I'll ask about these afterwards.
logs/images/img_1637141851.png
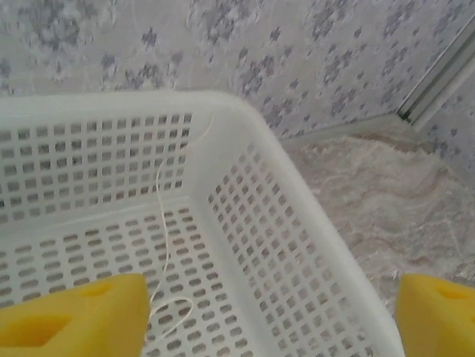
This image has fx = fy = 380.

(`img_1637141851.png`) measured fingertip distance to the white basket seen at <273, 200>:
19.6 cm
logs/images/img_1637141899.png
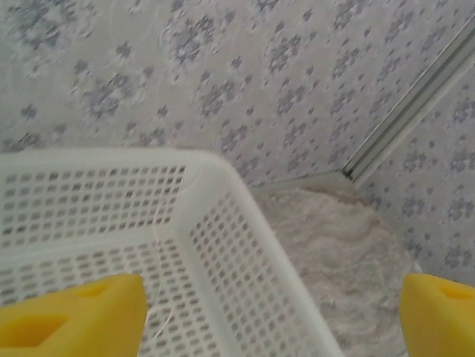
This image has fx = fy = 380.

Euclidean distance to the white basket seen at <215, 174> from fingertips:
33.0 cm
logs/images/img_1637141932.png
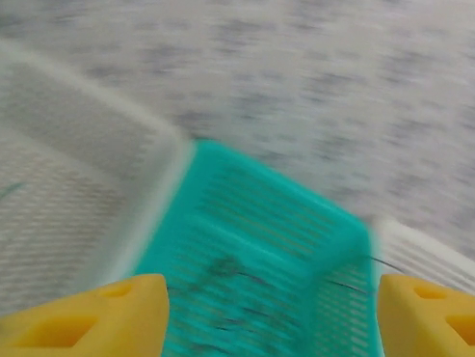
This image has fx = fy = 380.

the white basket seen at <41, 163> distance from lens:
44.1 cm
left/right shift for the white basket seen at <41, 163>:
27.1 cm left
